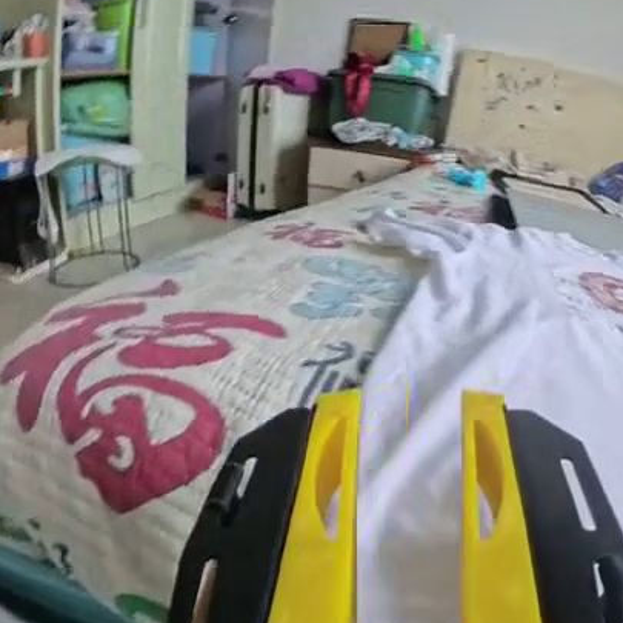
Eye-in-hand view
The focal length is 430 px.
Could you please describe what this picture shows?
A yellow and black gripper is held over a white shirt lying on a bed with a patterned cover, with a stool, a suitcase and storage shelves in the room behind.
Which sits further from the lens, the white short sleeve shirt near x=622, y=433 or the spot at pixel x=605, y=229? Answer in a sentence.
Depth comparison of the spot at pixel x=605, y=229 and the white short sleeve shirt near x=622, y=433: the farther is the spot at pixel x=605, y=229.
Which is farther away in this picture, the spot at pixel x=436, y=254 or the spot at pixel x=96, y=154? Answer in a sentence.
Between the spot at pixel x=436, y=254 and the spot at pixel x=96, y=154, the object deeper in the scene is the spot at pixel x=96, y=154.
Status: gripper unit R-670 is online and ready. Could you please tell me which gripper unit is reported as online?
Unit R-670
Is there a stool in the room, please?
Yes, there is a stool on the left side of the room.
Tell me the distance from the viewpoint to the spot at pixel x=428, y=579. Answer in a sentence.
The range from the camera to the spot at pixel x=428, y=579 is 24.1 cm.
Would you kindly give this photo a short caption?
Gripper above laundry in a bedroom
